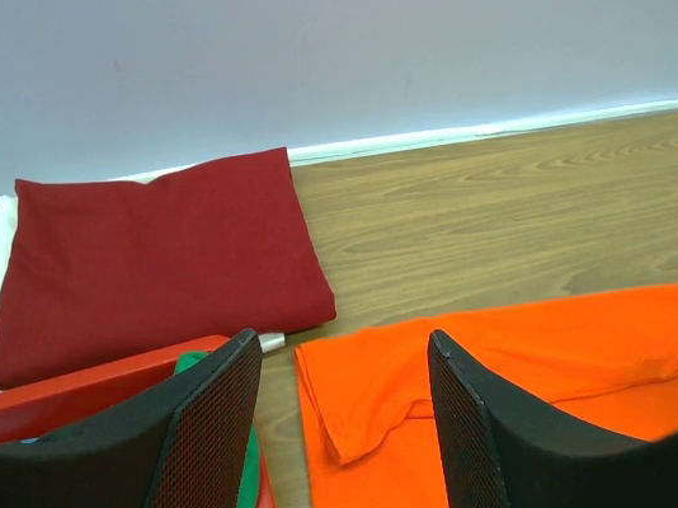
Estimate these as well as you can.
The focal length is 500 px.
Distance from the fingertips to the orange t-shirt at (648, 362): 38.4 cm.
